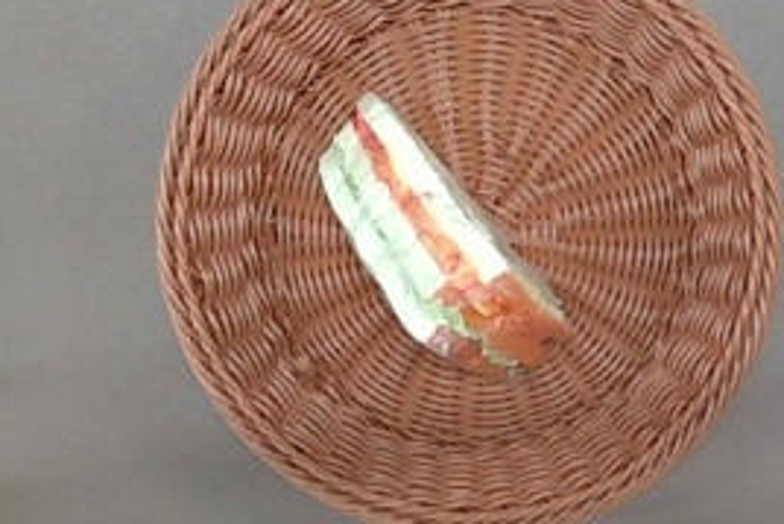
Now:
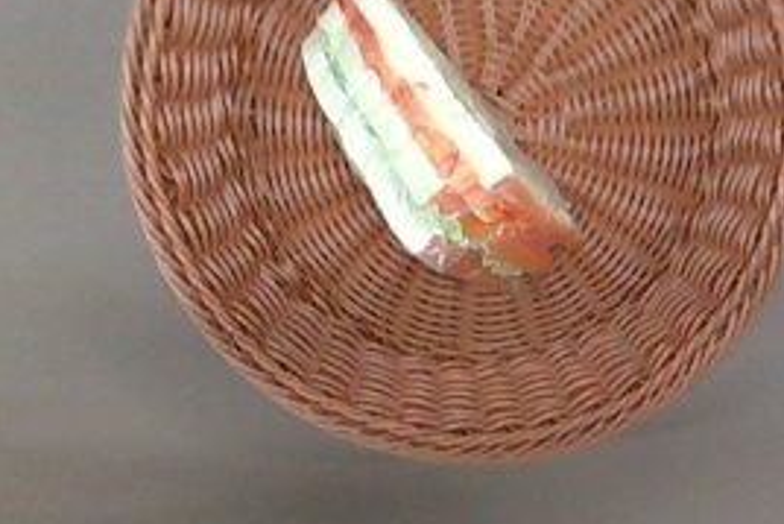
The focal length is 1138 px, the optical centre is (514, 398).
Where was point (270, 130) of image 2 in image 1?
[289, 236]
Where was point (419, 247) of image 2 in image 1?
[425, 335]
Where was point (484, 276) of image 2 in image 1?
[483, 365]
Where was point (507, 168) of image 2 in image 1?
[504, 266]
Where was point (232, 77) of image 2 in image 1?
[256, 189]
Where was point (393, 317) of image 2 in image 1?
[399, 405]
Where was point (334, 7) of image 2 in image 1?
[349, 127]
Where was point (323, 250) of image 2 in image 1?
[335, 344]
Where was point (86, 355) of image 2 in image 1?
[114, 442]
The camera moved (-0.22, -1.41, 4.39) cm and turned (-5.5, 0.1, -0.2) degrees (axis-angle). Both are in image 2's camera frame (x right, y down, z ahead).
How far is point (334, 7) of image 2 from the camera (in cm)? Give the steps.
In image 1: (349, 127)
Lens distortion: small
With the camera's turn undone = (349, 127) rotated by (5.5, -0.1, 0.2) degrees = (343, 8)
Disparity in x = 343 - 334 = 9 px, too small to triangulate
Depth ≈ 49.9 cm
